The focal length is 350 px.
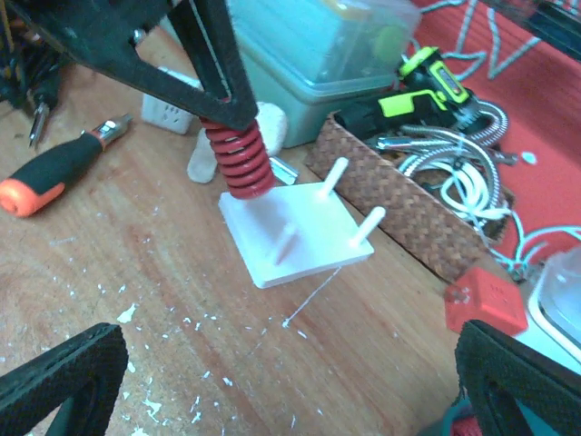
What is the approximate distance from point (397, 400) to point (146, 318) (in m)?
0.242

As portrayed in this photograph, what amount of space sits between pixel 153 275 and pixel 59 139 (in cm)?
20.2

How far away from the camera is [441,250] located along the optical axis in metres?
0.429

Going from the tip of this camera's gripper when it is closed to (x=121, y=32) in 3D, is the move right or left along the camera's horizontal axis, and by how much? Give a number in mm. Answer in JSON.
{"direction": "left", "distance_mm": 59}

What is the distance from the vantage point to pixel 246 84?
0.166 meters

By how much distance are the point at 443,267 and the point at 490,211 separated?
0.294ft

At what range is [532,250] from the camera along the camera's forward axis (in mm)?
535

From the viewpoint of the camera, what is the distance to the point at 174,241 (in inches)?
14.06

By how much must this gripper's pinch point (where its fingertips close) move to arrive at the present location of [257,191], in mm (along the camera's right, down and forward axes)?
(-18, -47, 103)

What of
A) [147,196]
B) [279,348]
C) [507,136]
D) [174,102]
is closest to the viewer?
[174,102]

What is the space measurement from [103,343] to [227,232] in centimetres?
30.4

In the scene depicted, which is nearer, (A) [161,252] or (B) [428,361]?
(A) [161,252]

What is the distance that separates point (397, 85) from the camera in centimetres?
54.4

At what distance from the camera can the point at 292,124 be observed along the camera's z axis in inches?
18.90

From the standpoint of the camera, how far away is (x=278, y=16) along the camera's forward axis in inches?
17.31

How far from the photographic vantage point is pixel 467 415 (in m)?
0.316

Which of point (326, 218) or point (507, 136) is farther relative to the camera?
point (507, 136)

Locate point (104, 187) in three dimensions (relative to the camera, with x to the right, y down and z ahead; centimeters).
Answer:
(-19.2, -3.0, 36.9)

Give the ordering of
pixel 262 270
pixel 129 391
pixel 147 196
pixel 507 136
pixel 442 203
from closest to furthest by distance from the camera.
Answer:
1. pixel 129 391
2. pixel 262 270
3. pixel 147 196
4. pixel 442 203
5. pixel 507 136

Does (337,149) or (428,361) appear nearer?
(428,361)

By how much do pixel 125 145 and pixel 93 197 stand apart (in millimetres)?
90

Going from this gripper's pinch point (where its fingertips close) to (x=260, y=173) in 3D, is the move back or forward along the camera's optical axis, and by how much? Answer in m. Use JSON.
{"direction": "forward", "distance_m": 0.099}

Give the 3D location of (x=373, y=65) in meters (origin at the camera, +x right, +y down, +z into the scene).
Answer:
(0.120, -0.209, 0.489)

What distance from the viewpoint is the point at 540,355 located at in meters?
0.070

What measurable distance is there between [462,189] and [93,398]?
0.478 meters

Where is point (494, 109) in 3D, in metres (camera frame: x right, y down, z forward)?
(0.297, -0.153, 0.502)

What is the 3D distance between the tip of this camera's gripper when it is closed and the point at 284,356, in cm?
24.3
